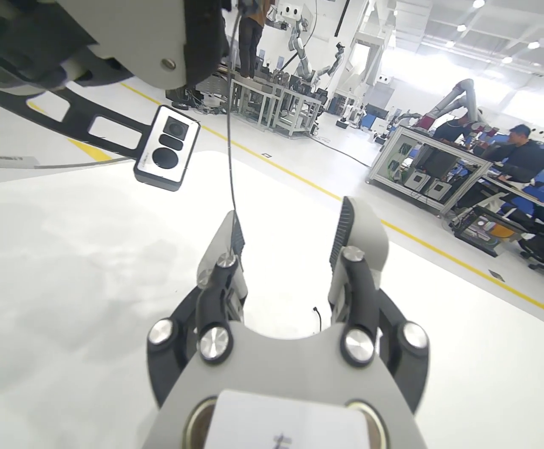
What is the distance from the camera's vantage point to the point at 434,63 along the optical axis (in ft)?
16.61

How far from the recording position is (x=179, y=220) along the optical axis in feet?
1.08

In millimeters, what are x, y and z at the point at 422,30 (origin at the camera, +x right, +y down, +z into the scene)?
(3456, -4618, 4882)

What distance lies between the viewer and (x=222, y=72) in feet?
11.23

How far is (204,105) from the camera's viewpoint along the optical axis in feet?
11.41

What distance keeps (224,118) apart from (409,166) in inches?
130.81

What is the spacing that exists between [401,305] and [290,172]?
2.20 meters

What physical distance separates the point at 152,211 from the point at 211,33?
0.33m

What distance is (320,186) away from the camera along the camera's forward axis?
2400mm

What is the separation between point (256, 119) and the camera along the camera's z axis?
400.4 cm

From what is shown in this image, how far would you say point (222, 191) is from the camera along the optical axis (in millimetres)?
445

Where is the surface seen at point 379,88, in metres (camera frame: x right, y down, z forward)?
(2.672, -3.562, 5.568)

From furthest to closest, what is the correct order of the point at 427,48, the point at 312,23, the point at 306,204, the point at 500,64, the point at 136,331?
the point at 427,48 > the point at 500,64 > the point at 312,23 > the point at 306,204 > the point at 136,331

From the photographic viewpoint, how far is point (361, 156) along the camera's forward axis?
4.55m

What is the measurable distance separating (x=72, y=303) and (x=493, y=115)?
6912 mm

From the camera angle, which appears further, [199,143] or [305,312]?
[199,143]
